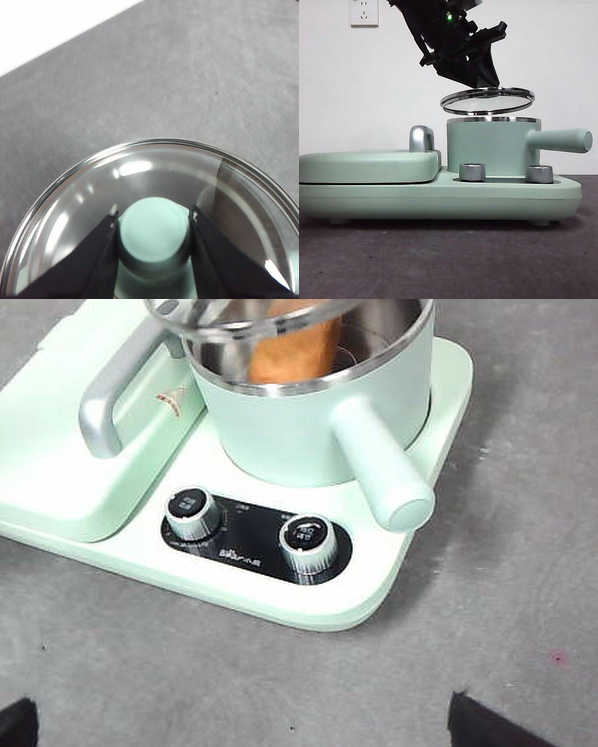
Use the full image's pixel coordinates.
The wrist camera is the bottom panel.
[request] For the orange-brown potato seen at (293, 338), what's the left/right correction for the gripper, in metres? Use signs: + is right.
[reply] 0.030
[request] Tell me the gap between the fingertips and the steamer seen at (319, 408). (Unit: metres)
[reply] 0.255
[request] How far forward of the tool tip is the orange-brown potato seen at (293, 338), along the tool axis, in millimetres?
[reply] 285
